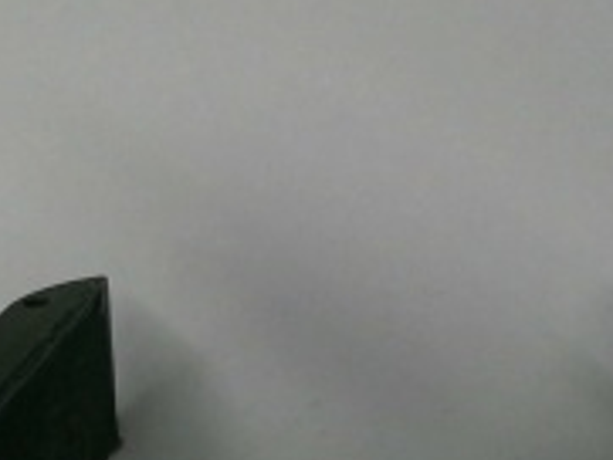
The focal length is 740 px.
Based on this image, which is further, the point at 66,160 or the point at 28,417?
the point at 66,160

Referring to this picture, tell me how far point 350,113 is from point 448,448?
0.061m

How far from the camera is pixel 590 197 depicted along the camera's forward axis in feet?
0.398

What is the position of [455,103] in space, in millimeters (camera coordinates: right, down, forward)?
(27, -22, 132)

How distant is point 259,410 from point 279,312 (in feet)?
0.051

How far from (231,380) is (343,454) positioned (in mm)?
19

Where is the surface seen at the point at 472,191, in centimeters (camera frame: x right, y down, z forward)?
(2.7, -0.6, 12.2)

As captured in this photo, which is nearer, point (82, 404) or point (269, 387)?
point (82, 404)

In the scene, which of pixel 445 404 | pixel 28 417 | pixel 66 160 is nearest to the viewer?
pixel 28 417

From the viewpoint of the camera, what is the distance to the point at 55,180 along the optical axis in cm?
12.3

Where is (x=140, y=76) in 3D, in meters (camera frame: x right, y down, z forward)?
(-0.030, -0.028, 0.136)

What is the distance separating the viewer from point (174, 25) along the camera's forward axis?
0.467ft

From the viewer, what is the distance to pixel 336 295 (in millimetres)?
112

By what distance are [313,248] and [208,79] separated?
4.0 cm

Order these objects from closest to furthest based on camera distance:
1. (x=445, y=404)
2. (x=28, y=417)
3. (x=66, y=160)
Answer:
(x=28, y=417), (x=445, y=404), (x=66, y=160)

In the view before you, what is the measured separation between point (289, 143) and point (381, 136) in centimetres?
1.6

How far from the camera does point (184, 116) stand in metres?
0.131

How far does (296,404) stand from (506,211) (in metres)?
0.047

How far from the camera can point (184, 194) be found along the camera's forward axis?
4.80 inches

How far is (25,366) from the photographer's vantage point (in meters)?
0.063

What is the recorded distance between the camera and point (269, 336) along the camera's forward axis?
0.108 meters

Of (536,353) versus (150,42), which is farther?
(150,42)

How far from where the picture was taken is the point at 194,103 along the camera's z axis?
13.2 cm
